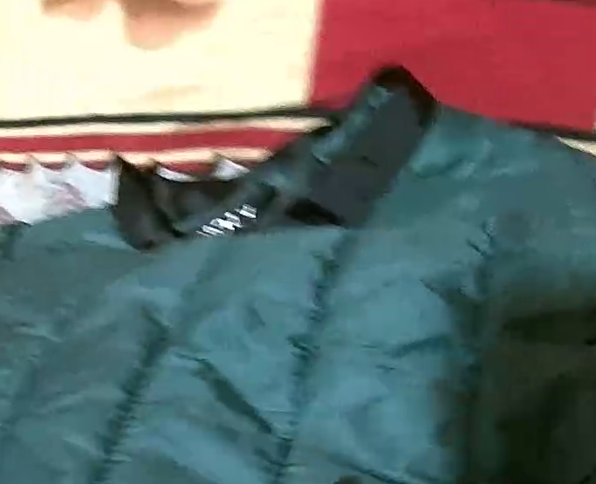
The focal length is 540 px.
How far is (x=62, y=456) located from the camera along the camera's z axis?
0.139 meters

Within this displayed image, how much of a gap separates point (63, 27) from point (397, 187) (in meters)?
0.247

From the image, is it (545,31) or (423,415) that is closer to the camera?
(423,415)

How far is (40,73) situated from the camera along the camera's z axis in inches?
12.58

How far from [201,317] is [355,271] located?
51 mm

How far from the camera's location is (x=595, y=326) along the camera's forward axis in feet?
0.398

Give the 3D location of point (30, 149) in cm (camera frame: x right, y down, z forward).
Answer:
(-18.4, -7.1, 33.5)

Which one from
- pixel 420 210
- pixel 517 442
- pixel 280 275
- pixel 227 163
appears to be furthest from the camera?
pixel 227 163

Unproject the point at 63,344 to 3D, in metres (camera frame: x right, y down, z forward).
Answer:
(-0.085, 0.031, 0.178)

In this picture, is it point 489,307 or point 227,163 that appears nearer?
point 489,307

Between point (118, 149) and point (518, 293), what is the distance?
0.813 ft

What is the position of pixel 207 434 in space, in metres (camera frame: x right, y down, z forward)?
(-0.026, 0.050, 0.136)

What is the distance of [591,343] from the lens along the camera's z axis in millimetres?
118

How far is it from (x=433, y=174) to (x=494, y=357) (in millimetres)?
105

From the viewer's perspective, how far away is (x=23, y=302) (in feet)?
0.694

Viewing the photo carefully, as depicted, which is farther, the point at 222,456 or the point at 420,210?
the point at 420,210

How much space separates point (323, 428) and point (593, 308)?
0.079 metres

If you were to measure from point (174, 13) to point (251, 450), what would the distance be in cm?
23.9

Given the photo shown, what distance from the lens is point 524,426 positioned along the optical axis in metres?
0.111

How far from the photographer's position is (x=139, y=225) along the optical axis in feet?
0.891

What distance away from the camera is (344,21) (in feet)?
0.800

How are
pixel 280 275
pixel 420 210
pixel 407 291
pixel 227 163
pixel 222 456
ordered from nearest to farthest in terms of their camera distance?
pixel 222 456 → pixel 407 291 → pixel 280 275 → pixel 420 210 → pixel 227 163

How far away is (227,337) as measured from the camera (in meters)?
0.160
